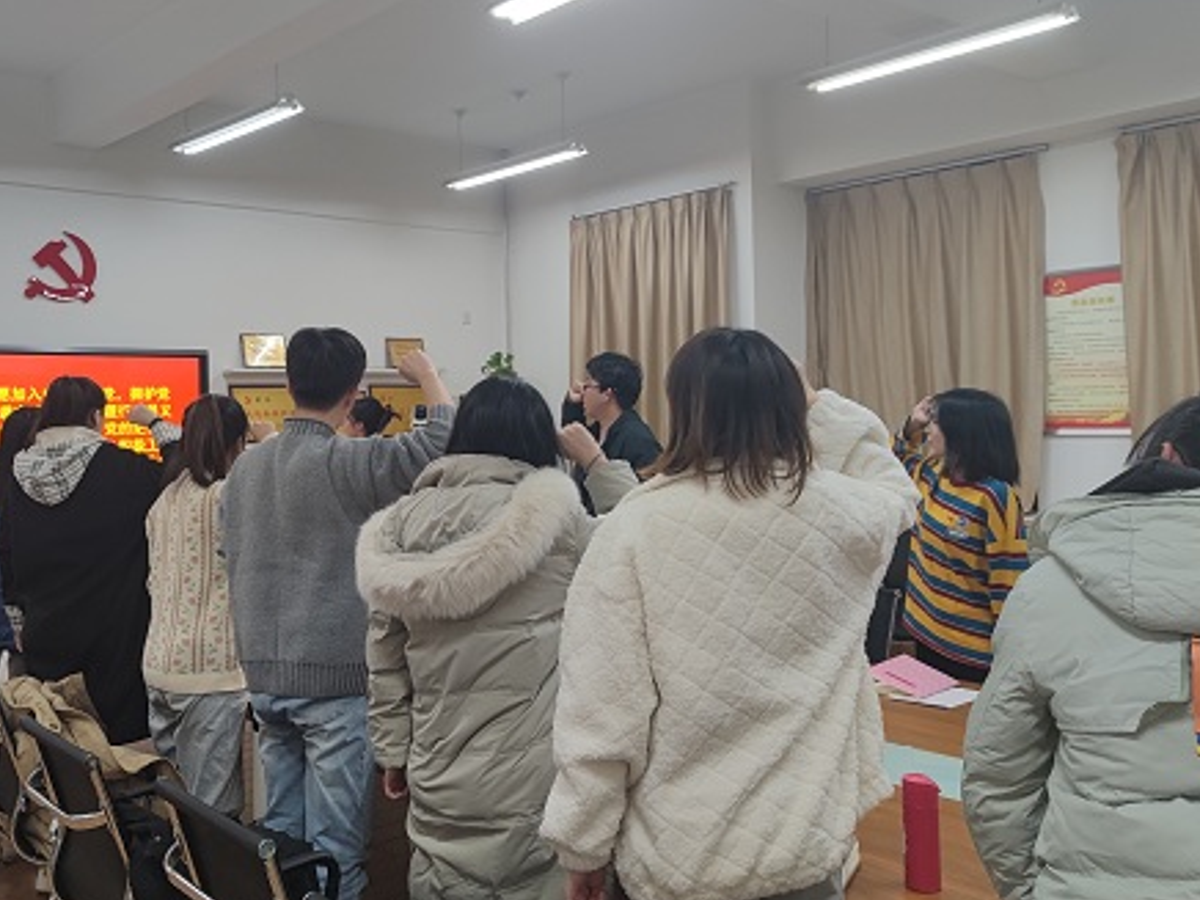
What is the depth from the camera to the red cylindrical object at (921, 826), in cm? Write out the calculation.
Edge pixels: (920, 773), (922, 895)
True span across the line of sight ~ 20.1 cm
Span in the image = sqrt((922 - 920)**2 + (895 - 773)**2) = 122 px
Focal length ~ 1190 px
Distance from the camera = focal length * true span / span in the image = 1190 * 20.1 / 122 = 196.1 cm
